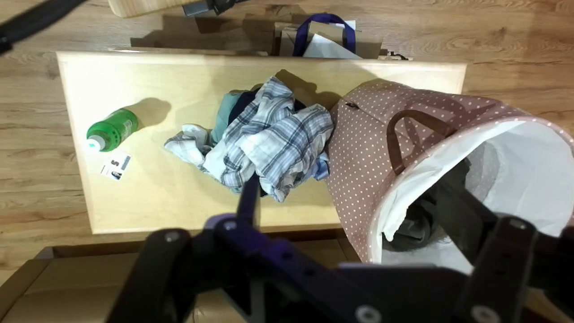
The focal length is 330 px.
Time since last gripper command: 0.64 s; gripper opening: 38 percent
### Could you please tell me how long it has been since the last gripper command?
It has been 0.64 s since the last gripper command.

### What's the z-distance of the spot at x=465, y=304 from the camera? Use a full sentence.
Measured from the camera, the spot at x=465, y=304 is 72 mm away.

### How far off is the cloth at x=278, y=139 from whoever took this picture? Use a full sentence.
The cloth at x=278, y=139 is at a depth of 736 mm.

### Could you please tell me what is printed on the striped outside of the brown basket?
It has polka dots, not stripes.

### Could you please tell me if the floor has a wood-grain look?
Yes, it does.

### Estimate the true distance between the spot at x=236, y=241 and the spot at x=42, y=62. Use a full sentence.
Measured in 3D, the distance from the spot at x=236, y=241 to the spot at x=42, y=62 is 1529 mm.

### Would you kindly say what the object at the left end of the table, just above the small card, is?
A green bottle.

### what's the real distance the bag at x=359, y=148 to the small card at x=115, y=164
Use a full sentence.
A straight line from the bag at x=359, y=148 to the small card at x=115, y=164 would be 642 mm long.

